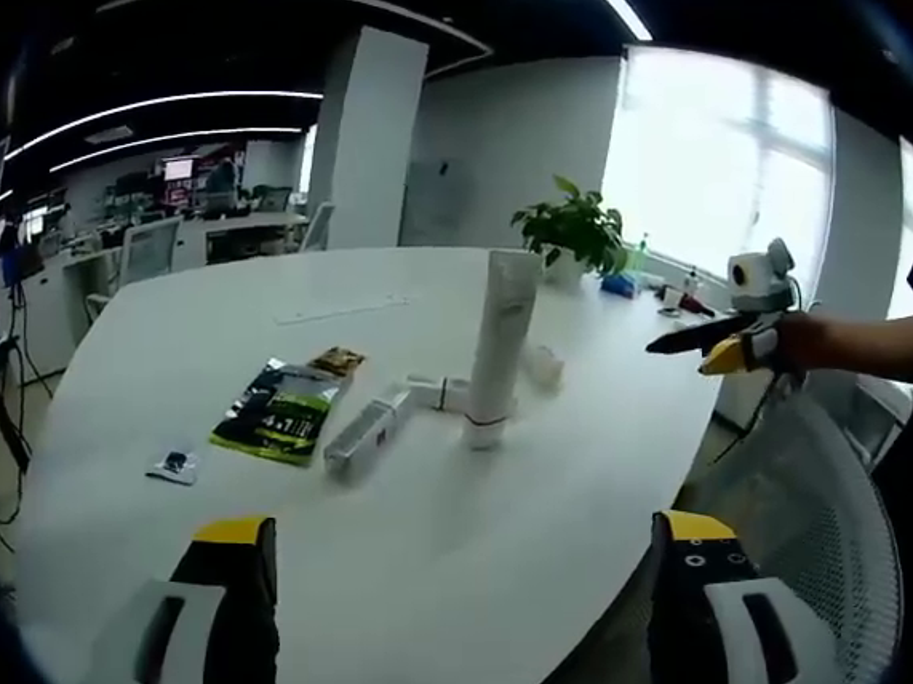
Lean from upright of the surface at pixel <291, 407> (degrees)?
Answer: 88°
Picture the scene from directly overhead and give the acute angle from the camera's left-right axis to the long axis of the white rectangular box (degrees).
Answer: 67°
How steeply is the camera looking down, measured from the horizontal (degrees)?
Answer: 24°
